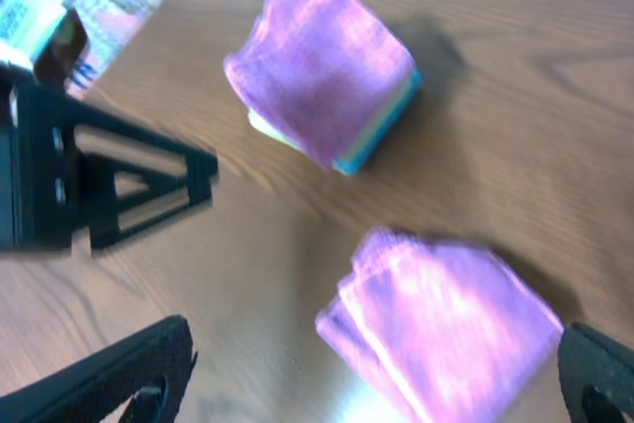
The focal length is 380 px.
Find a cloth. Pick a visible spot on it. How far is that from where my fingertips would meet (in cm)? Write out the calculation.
Where the fingertips would meet: at (371, 349), depth ≈ 9.5 cm
Cloth: at (439, 327), depth ≈ 28.3 cm
Forward = object depth − fingertip depth = 28.3 − 9.5 = 18.8 cm
Right of the fingertips ≈ 5.0 cm
Down from the fingertips ≈ 5.2 cm
Distance = √(forward² + right² + down²) = √(18.8² + 5.0² + 5.2²) = 20.1 cm
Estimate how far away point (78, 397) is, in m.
0.061
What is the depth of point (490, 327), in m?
0.265
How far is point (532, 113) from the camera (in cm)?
36.7
